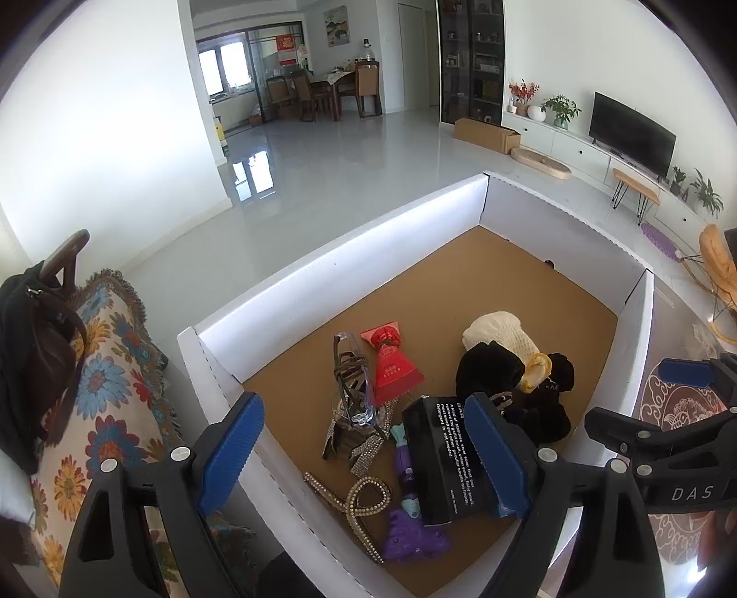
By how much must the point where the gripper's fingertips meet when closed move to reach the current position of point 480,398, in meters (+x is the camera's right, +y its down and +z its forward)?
(0.045, -0.005, -0.033)

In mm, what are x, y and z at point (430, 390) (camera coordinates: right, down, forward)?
(63, 65, 249)

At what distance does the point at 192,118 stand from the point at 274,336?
149.3 cm

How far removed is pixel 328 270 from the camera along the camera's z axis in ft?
0.857

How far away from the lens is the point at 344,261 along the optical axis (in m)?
0.271

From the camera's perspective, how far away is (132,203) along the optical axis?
1.047 meters

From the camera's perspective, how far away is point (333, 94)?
2.938 m

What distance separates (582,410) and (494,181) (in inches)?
12.76

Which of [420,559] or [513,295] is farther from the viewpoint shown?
[513,295]

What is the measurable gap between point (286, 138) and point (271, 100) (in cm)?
180.0

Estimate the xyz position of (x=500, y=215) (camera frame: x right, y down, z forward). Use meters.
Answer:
(0.210, -0.157, 0.370)

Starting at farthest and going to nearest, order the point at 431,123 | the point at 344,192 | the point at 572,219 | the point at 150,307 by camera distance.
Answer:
the point at 431,123, the point at 344,192, the point at 150,307, the point at 572,219

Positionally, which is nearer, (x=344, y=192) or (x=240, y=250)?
(x=240, y=250)

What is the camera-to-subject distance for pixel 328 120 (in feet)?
10.567

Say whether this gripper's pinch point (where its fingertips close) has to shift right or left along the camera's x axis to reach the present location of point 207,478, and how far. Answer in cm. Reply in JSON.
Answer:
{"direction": "left", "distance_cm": 4.1}

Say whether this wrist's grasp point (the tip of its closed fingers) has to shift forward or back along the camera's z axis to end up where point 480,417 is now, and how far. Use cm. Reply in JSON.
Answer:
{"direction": "back", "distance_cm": 4.1}

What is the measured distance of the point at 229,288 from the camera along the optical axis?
1148 millimetres

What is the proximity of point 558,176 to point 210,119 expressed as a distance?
3350 mm

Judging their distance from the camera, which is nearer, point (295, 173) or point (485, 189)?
point (485, 189)

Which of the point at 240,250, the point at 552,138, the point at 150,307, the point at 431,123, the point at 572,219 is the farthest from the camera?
the point at 431,123

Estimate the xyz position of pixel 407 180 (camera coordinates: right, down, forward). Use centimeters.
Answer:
(30.9, -93.5, 172.4)

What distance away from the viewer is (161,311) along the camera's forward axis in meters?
1.079

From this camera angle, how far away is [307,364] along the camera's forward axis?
10.78 inches

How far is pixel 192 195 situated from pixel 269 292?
152.7 centimetres

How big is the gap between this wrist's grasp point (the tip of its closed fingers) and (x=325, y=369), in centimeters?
14.3

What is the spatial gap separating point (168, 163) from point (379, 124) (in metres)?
2.687

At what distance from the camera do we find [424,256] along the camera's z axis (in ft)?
1.202
